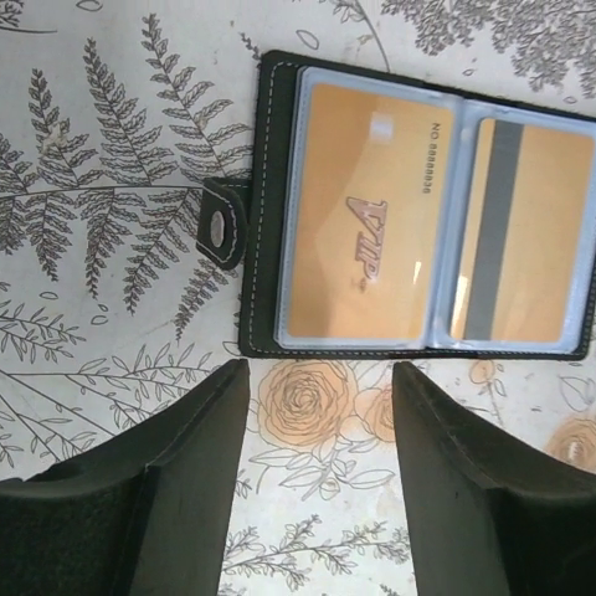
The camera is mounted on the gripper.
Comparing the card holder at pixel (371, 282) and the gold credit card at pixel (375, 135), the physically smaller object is the gold credit card.
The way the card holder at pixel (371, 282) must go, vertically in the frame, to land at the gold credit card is up.
